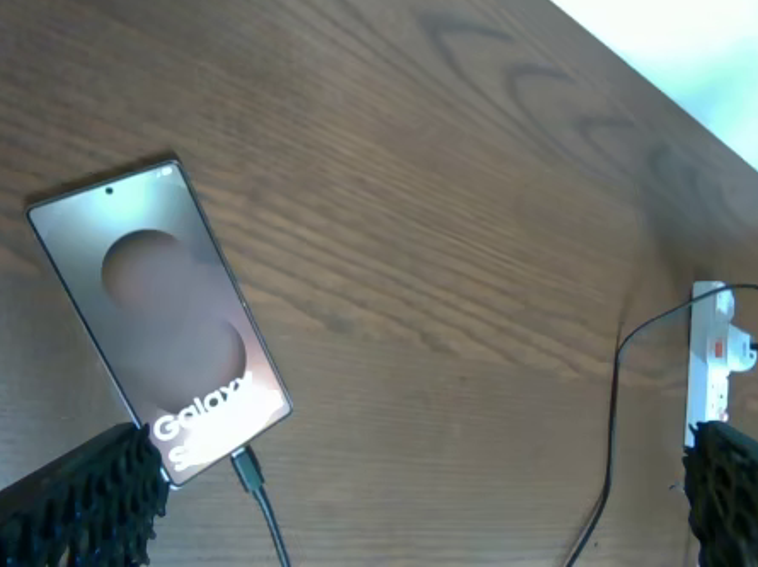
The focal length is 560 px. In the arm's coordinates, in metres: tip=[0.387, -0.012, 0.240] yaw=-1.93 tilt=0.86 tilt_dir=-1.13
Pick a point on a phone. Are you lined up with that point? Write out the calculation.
Phone: pixel (126, 237)
Going straight down, the gripper lands at: (117, 368)
Gap right in the picture ~ -0.001 m
Gap up in the picture ~ 0.067 m
Picture right, in the arm's axes = (cos(yaw), sin(yaw)) = (cos(-1.93), sin(-1.93)) = (-0.352, -0.936)
Picture up, in the arm's axes = (-sin(yaw), cos(yaw)) = (0.936, -0.352)
Move = gap right * picture right + gap up * picture up = -0.001 * (-0.352, -0.936) + 0.067 * (0.936, -0.352) = (0.063, -0.023) m
New position = tip + move = (0.387, -0.012) + (0.063, -0.023) = (0.450, -0.035) m
Length of the move = sqrt(0.063**2 + (-0.023)**2) = 0.067 m
Lined up (within 0.02 m)? 0.067 >= 0.02, so no
